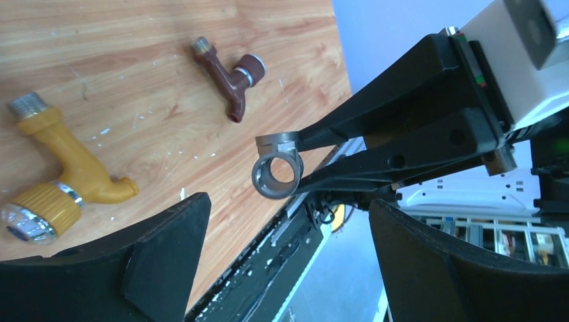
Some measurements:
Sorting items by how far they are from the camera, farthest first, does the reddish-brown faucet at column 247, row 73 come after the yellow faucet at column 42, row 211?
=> no
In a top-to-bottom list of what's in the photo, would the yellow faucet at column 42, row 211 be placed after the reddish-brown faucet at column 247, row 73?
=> yes
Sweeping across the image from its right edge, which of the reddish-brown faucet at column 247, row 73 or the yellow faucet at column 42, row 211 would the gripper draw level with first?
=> the reddish-brown faucet
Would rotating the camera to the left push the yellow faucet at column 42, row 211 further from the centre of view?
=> no
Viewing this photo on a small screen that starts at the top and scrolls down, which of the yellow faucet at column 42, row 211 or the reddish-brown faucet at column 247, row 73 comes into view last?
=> the yellow faucet
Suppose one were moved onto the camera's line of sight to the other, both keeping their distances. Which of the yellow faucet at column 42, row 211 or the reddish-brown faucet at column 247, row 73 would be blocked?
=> the reddish-brown faucet
